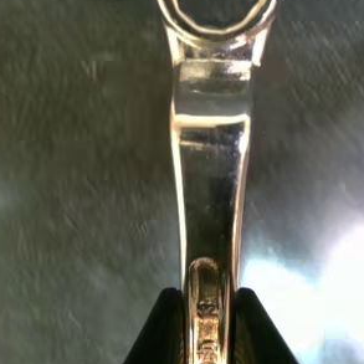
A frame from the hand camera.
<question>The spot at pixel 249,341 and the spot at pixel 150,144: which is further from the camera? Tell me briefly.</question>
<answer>the spot at pixel 150,144</answer>
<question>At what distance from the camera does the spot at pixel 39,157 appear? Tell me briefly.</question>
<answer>About 23.9 cm.</answer>
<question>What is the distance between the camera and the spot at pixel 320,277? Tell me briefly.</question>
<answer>21.2 cm.</answer>
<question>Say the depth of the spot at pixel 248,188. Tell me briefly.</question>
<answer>The spot at pixel 248,188 sits about 21.6 cm away.</answer>
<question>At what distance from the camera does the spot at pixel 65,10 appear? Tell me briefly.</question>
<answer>I'd estimate 23.0 cm.</answer>
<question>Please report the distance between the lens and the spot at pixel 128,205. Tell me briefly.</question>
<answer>Maybe 23.0 cm.</answer>
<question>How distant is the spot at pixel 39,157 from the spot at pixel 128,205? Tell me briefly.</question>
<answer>I'd say 6.1 cm.</answer>
